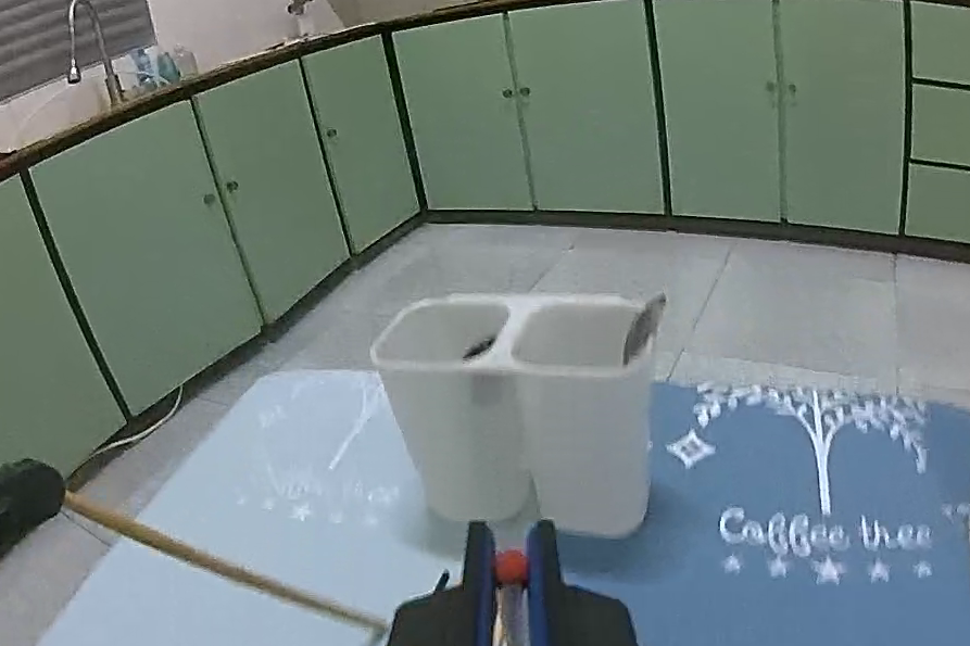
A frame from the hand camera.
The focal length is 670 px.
Check whether the width of the white two-compartment holder is under 90 mm. Answer yes or no.
no

From the camera, how far is the white two-compartment holder, in millimeters?
Around 348 mm.

